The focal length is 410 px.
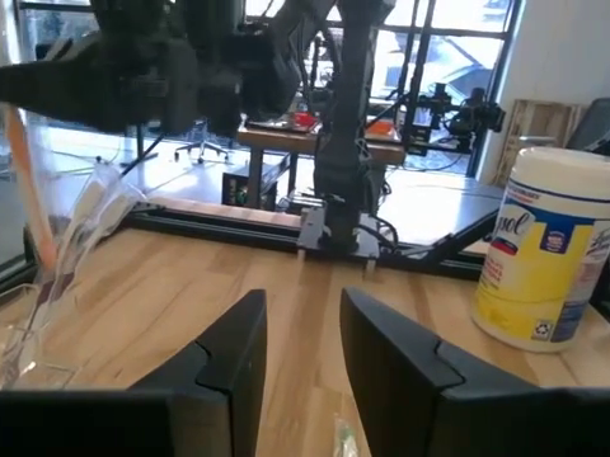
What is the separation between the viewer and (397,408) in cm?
7.3

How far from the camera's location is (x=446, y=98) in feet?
7.888

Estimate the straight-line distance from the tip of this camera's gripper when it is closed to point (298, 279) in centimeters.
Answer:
46.5

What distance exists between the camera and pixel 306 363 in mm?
407

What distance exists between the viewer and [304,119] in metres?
2.010

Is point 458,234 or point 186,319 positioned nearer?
point 186,319

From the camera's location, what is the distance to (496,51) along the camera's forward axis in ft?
13.163

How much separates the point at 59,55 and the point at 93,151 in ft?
14.635

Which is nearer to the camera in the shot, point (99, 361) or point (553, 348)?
point (99, 361)

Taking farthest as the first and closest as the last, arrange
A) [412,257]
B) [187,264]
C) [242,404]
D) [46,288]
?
[412,257], [187,264], [46,288], [242,404]

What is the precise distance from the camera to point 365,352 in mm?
87

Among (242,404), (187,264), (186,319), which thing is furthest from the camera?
(187,264)

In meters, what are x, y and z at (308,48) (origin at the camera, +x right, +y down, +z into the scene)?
(0.003, -0.197, 0.453)

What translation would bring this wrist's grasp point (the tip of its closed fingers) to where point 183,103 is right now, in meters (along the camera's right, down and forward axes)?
(-0.075, -0.096, 0.136)

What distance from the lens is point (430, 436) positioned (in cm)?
6.2

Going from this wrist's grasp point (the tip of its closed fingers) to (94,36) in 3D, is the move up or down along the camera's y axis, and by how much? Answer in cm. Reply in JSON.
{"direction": "up", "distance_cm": 14.7}

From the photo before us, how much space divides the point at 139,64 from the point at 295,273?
15.13 inches

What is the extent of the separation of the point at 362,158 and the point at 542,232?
0.855 feet

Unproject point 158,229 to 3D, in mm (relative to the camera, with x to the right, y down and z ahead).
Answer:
(-249, 1, 678)

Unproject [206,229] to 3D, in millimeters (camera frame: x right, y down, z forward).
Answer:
(-164, 1, 672)

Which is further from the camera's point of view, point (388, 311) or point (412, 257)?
point (412, 257)

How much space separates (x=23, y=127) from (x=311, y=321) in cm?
34.4

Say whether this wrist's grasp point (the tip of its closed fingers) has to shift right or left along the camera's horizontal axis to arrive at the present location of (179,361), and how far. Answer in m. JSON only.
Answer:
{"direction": "left", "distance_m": 0.021}

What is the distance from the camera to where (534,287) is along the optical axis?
0.448 metres

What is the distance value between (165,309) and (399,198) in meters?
3.272

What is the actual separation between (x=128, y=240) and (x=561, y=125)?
428.7 centimetres

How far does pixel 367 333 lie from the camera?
3.33 inches
